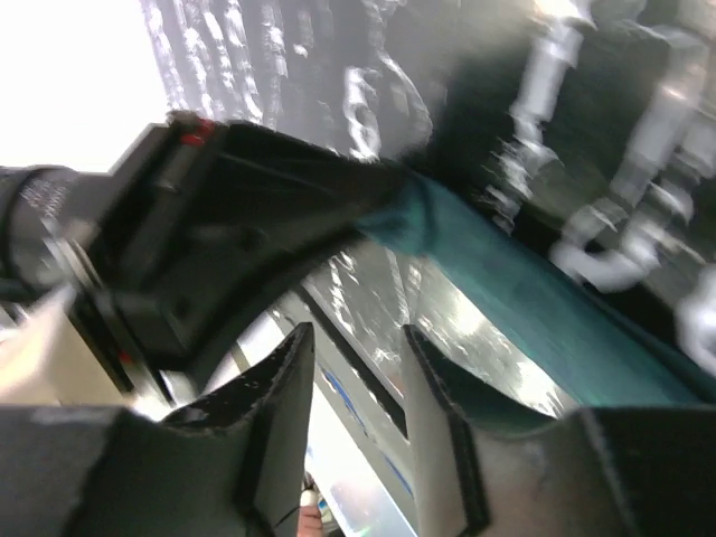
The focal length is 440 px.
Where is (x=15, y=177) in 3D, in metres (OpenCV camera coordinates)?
(-0.120, -0.033, 0.150)

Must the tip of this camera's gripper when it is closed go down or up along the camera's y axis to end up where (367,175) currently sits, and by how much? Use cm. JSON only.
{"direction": "up", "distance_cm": 5.9}

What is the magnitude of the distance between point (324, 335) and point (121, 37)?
21.48 inches

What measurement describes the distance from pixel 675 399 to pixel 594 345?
0.95 inches

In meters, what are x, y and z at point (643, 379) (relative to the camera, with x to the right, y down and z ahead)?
(0.081, 0.031, 0.124)

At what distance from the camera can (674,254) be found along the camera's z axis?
111 mm

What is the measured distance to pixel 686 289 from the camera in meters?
0.111

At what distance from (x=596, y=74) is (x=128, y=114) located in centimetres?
75.3

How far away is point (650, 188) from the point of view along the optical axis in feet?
0.359

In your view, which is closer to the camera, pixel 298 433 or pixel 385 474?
pixel 298 433

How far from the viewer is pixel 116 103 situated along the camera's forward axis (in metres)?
0.672

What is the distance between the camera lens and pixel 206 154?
16.0cm

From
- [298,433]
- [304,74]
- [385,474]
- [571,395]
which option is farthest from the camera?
[385,474]

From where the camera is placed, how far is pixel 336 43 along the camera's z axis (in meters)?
0.207

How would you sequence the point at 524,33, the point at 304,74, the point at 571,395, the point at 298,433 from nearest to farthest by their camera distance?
the point at 298,433 → the point at 524,33 → the point at 571,395 → the point at 304,74

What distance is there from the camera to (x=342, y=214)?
0.167 meters

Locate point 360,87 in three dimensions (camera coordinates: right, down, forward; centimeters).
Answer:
(-0.1, -8.7, 20.4)

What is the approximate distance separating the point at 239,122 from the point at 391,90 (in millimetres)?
64

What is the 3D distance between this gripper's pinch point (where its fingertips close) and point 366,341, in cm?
17.9

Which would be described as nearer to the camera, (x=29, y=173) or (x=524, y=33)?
(x=524, y=33)

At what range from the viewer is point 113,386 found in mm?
132

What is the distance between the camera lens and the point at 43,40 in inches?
22.76

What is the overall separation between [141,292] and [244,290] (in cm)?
4.9

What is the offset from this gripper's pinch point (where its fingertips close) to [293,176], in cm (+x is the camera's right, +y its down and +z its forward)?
(-2.5, -5.7, 2.0)

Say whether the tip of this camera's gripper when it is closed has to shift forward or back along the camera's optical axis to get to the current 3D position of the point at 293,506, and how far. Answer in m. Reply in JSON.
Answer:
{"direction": "back", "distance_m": 0.055}

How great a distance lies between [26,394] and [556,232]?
0.502 feet

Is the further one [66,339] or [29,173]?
[29,173]
